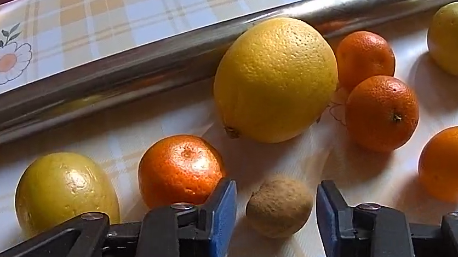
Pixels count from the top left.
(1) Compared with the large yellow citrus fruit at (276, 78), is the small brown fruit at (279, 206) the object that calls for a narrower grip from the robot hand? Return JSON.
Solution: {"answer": "yes"}
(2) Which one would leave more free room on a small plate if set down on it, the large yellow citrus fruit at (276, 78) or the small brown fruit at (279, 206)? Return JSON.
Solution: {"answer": "the small brown fruit"}
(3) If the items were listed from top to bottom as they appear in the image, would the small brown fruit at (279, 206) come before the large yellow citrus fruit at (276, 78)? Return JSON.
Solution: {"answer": "no"}
